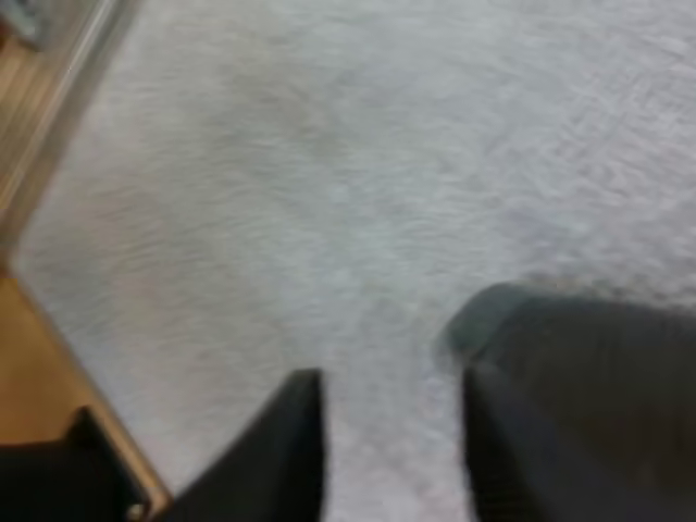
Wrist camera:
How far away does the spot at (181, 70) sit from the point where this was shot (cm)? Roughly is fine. The depth is 36cm.
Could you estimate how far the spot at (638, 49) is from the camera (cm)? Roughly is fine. About 24cm from the camera.
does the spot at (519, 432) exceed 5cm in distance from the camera yes
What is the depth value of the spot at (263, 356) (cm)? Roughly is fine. Roughly 31cm.
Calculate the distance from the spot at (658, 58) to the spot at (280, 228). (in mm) It comes to 171mm.
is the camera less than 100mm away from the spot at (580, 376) no
